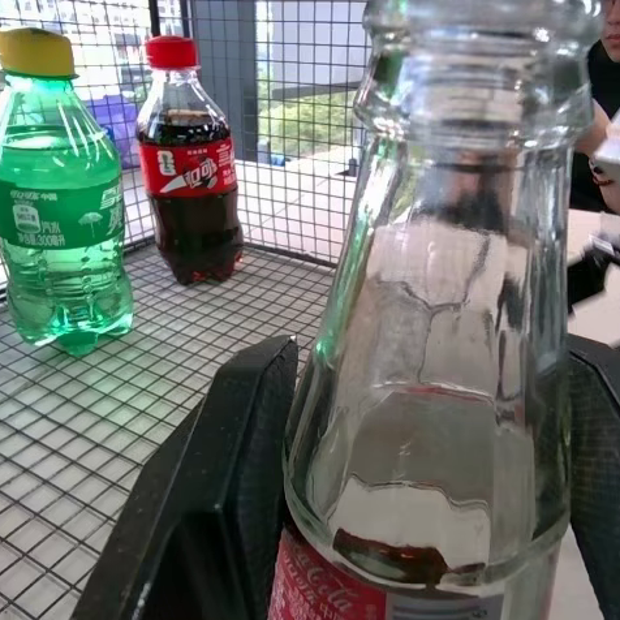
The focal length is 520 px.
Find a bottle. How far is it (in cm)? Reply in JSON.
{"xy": [48, 163], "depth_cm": 23.8}
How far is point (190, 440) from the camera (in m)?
0.067
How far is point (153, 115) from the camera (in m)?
0.313
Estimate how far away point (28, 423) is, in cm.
23.8
